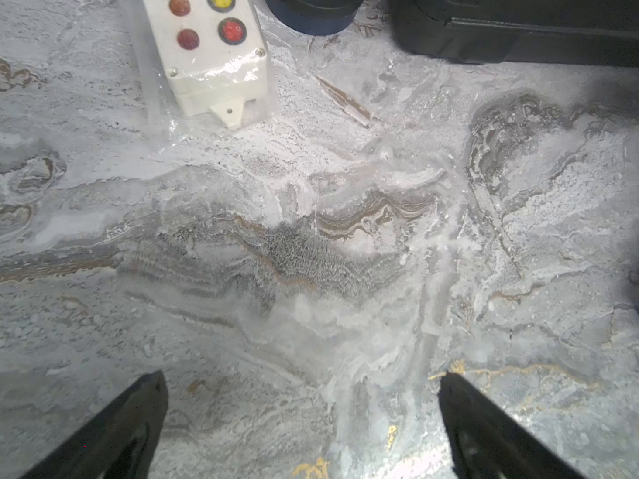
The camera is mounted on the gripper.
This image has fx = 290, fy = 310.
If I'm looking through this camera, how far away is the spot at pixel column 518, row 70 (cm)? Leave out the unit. 25.2
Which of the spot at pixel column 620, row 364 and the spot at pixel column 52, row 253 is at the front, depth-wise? spot at pixel column 52, row 253
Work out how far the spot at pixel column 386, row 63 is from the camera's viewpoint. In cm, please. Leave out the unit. 22.4
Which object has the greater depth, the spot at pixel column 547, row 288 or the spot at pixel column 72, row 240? spot at pixel column 547, row 288
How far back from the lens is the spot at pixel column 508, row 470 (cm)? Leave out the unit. 7.5
